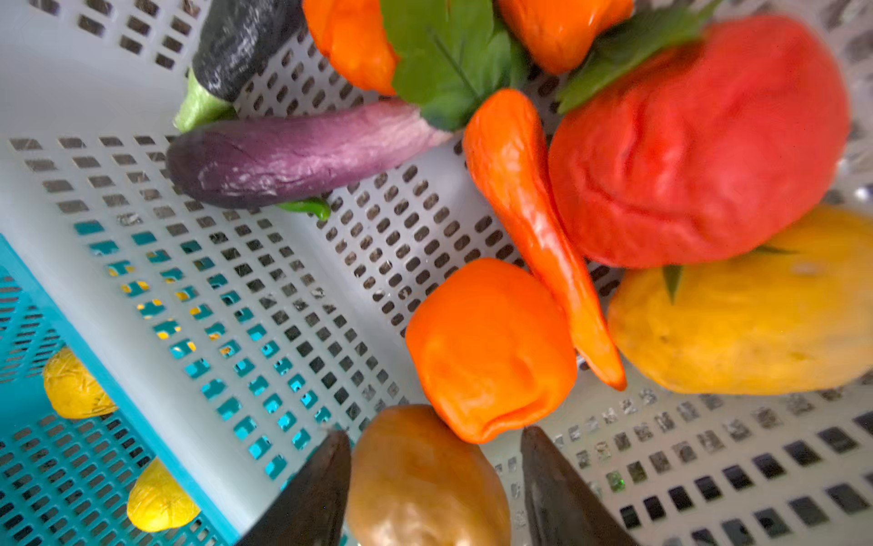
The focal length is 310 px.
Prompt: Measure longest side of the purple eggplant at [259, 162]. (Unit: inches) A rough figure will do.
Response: 5 in

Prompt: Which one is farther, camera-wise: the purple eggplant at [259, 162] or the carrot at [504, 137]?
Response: The purple eggplant

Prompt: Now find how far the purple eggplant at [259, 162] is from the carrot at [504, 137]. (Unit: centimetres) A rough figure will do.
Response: 11 cm

